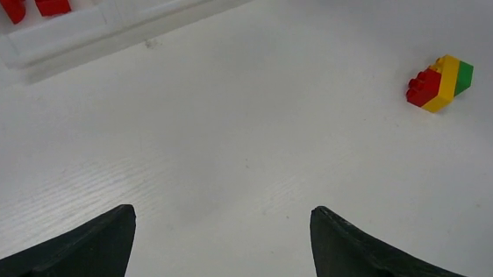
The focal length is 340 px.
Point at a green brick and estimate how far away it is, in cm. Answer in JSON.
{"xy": [467, 69], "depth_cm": 41.0}
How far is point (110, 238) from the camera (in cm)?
12.1
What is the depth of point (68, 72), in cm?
36.2
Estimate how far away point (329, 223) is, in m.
0.118
